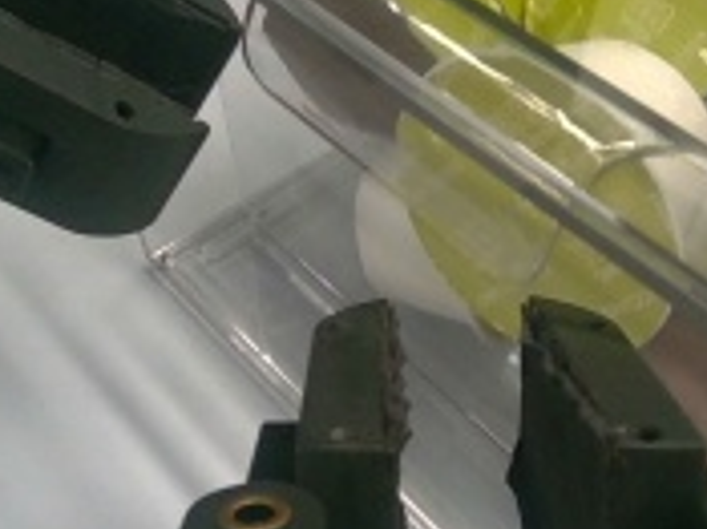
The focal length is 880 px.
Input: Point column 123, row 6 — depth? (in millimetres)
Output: 133
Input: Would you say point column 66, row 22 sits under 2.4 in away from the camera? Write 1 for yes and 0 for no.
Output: 0
